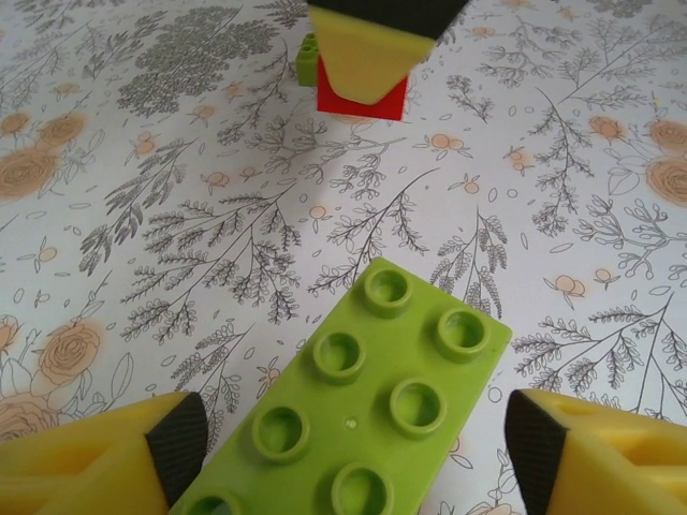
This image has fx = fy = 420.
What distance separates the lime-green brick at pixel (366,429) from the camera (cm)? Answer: 7.0
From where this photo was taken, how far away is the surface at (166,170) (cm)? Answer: 25.9
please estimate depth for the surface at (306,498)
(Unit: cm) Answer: 6.5
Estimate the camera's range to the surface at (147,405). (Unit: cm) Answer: 8.4
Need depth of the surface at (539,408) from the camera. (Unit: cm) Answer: 7.9
